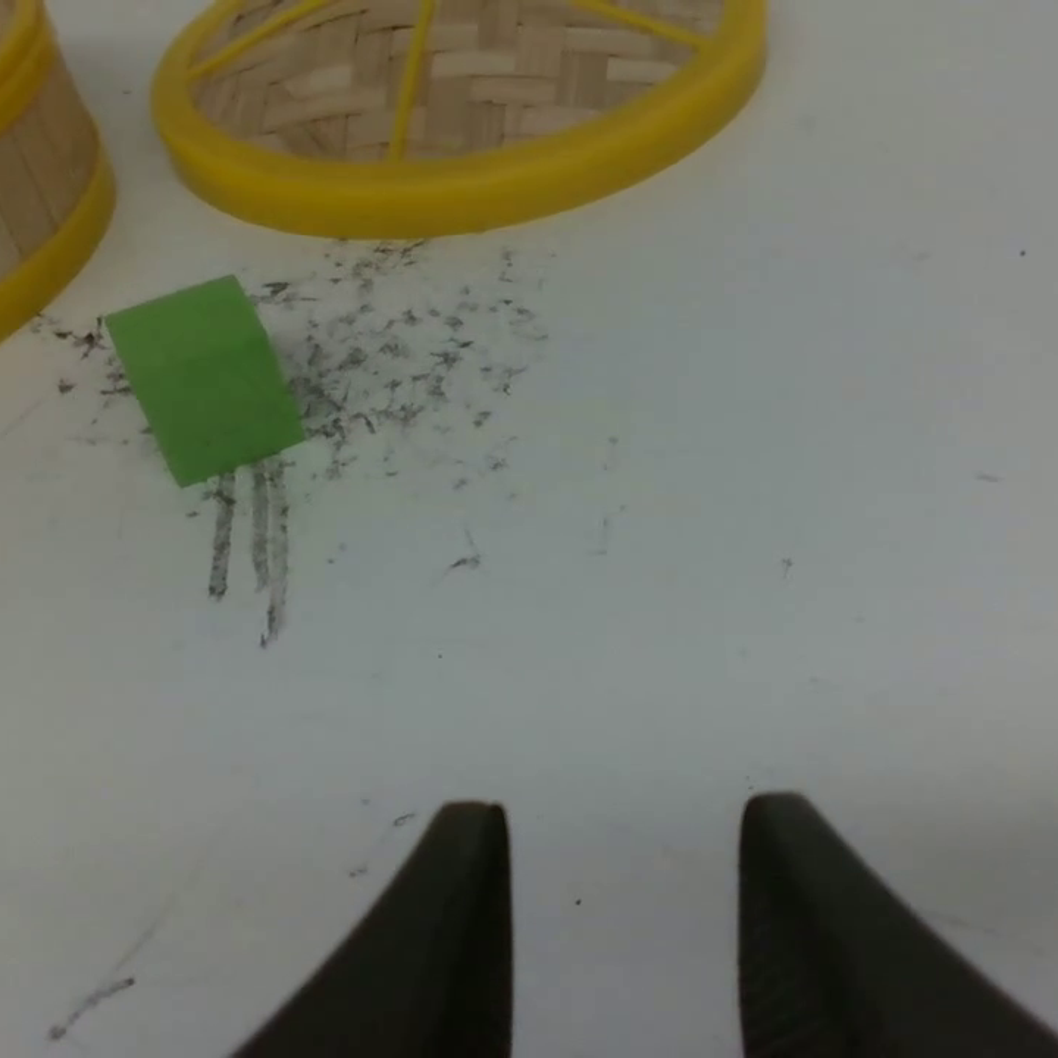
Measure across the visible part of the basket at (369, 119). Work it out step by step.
Actual size ≈ 19.5 cm
Edge pixels: (156, 119), (731, 119)
Size in the image = 731 - 156 = 575 px
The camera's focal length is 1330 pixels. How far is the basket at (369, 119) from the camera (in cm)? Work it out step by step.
Distance = focal length · actual size / size in the image = 1330 · 19.5 / 575 = 45.1 cm
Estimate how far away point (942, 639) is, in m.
0.27
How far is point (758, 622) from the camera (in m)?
0.28
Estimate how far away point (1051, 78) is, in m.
0.43
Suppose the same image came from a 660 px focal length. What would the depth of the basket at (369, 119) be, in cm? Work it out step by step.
Distance = focal length · actual size / size in the image = 660 · 19.5 / 575 = 22.4 cm
